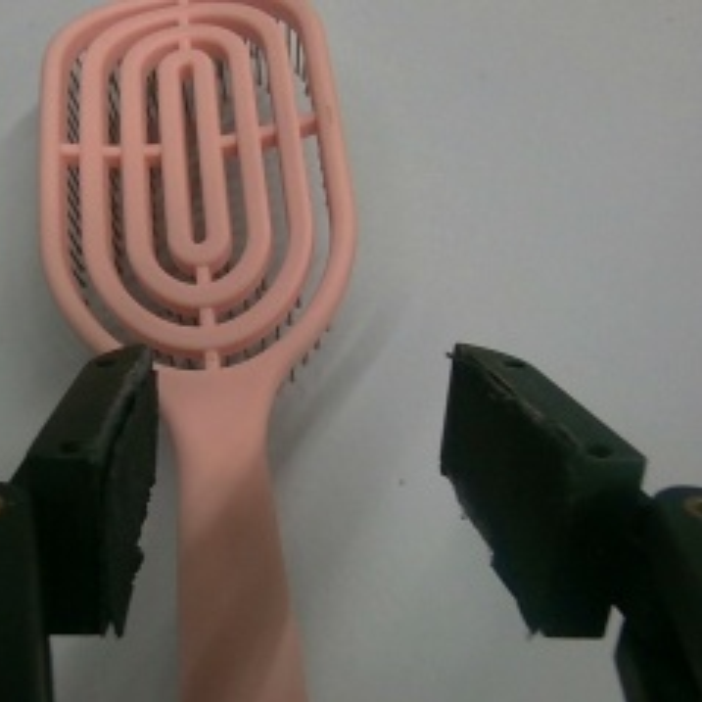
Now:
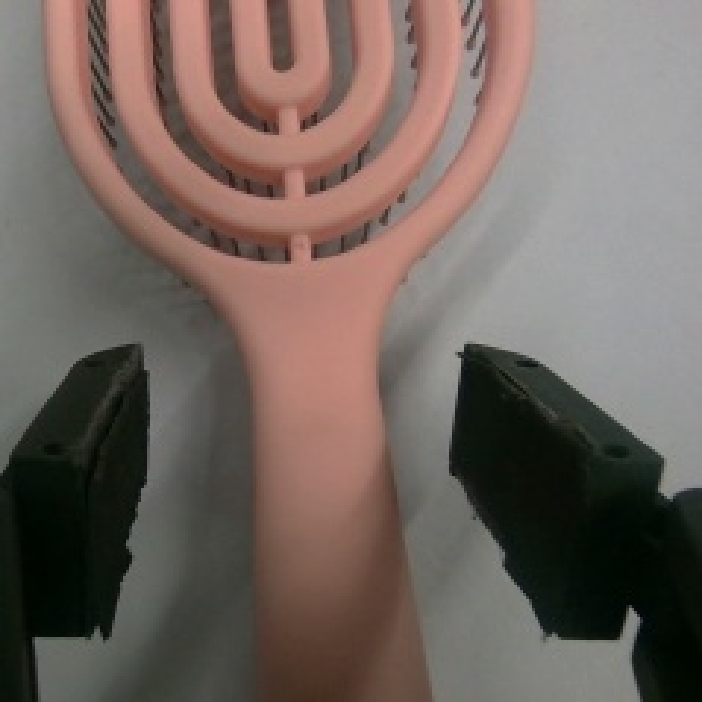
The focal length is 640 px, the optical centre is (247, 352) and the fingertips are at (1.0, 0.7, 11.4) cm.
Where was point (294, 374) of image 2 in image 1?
[206, 445]
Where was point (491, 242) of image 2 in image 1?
[359, 352]
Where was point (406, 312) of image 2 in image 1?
[298, 404]
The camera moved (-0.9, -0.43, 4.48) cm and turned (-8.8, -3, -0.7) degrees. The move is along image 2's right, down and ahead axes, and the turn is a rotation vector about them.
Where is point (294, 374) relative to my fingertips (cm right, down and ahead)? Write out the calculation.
In image 1: (206, 445)
Lens distortion: small
With the camera's turn undone = (206, 445) rotated by (8.8, 3, 0.7) degrees = (239, 346)
Disparity in x = 239 - 294 = -55 px
Pixels from centre = 239 - 247 = -8 px
Depth = (focal length * move right - pixels from centre * move ahead) / disparity = (640 * (-0.9) - (-8) * 4.48) / (-55) = (-576 - (-35.84)) / (-55) = -540.16 / (-55) = 9.8 cm
Right of the camera = (x - centre x) * depth / focal length = (294 - 247) * 9.8 / 640 = 0.7 cm
Down from the camera = (y - centre y) * depth / focal length = (374 - 352) * 9.8 / 640 = 0.3 cm
Offset = (right, down, depth) - fingertips = (0.7, 0.3, 9.8) - (1.0, 0.7, 11.4) = (-0.3, -0.4, -1.6) cm
Between the fingers? yes
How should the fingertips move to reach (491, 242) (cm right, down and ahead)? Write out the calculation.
In image 1: (359, 352)
Lens distortion: small
With the camera's turn undone = (359, 352) rotated by (8.8, 3, 0.7) degrees = (396, 254)
Disparity in x = 396 - 491 = -95 px
Pixels from centre = 396 - 247 = 149 px
Depth = (focal length * move right - pixels from centre * move ahead) / disparity = (640 * (-0.9) - 149 * 4.48) / (-95) = (-576 - 667.52) / (-95) = -1243.52 / (-95) = 13.1 cm
Right of the camera = (x - centre x) * depth / focal length = (491 - 247) * 13.1 / 640 = 5.0 cm
Down from the camera = (y - centre y) * depth / focal length = (242 - 352) * 13.1 / 640 = -2.3 cm
Offset = (right, down, depth) - fingertips = (5.0, -2.3, 13.1) - (1.0, 0.7, 11.4) = (4.0, -3.0, 1.7) cm
Between the fingers? no
